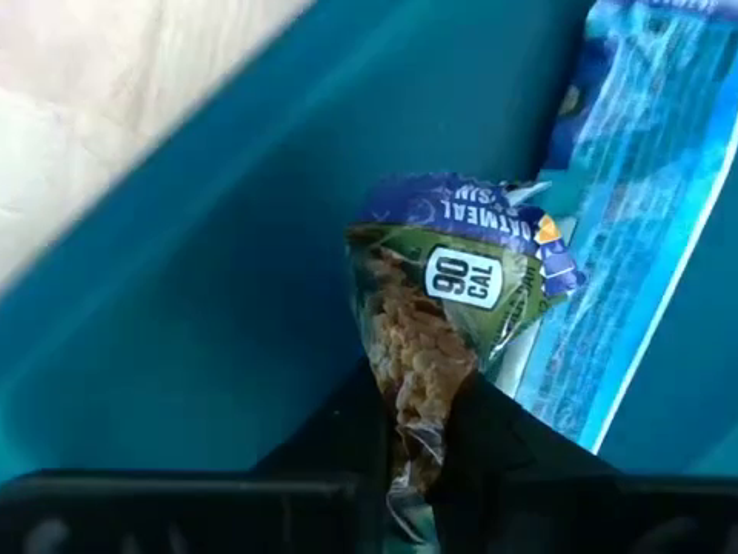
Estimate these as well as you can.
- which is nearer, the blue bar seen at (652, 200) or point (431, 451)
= point (431, 451)
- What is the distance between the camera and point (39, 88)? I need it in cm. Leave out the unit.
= 9.9
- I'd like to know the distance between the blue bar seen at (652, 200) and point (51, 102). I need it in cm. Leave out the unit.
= 13.2
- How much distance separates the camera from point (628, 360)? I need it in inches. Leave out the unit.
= 4.6
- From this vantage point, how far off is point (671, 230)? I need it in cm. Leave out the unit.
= 11.3
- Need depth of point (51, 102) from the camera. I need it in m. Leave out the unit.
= 0.100
